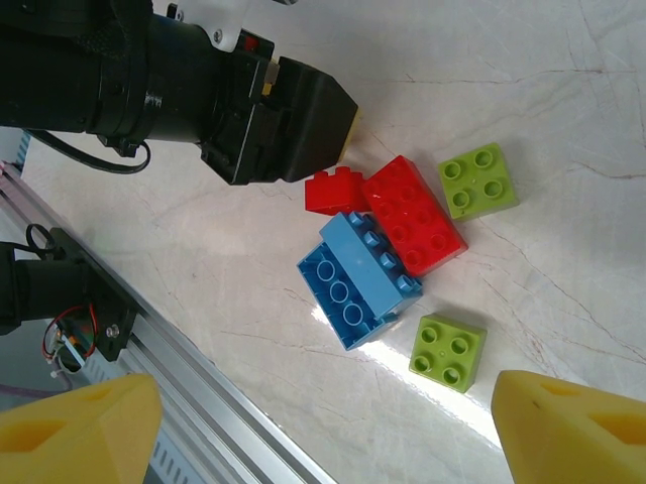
- Which way is the larger blue brick at (354, 294), left or right of the gripper jaws?
= right
- How far away along the pointing direction is the lime green square at (477, 182) from the gripper fingertips (cm)?
= 13
- Lateral offset direction of the lime green square at (477, 182) relative to the TCP: left or right?
= right
- The red brick at (415, 213), relative to the gripper: left side or right side?
= right
- on the wrist cam picture how far up or down is the lime green square at (477, 182) from where the fingers aim
In cm, please.
= 1 up
